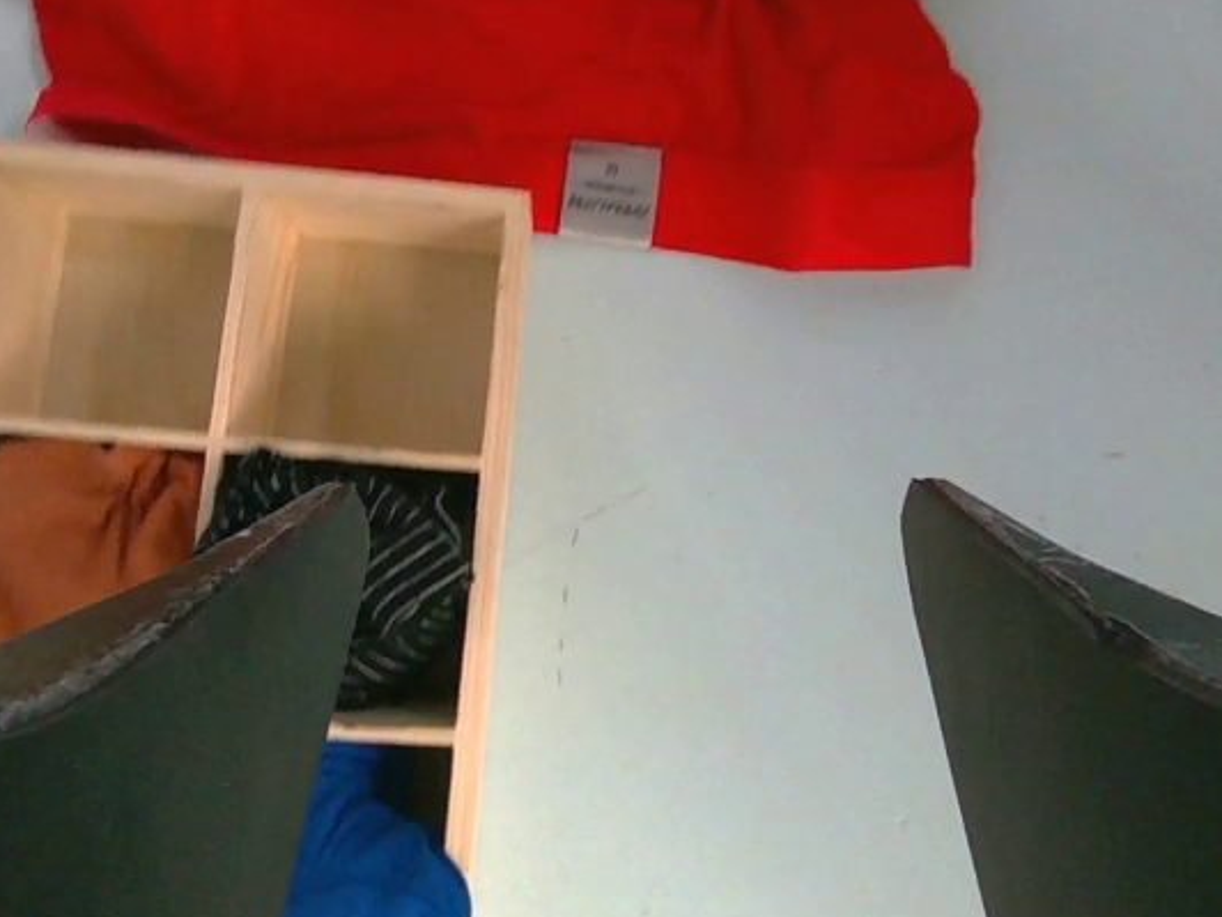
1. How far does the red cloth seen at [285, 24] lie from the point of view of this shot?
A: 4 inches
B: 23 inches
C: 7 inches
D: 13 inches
D: 13 inches
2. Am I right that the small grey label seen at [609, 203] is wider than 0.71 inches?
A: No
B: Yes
B: Yes
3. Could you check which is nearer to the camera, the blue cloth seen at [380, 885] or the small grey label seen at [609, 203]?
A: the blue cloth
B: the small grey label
A: the blue cloth
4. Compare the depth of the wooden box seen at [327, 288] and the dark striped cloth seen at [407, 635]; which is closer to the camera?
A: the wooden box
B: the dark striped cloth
B: the dark striped cloth
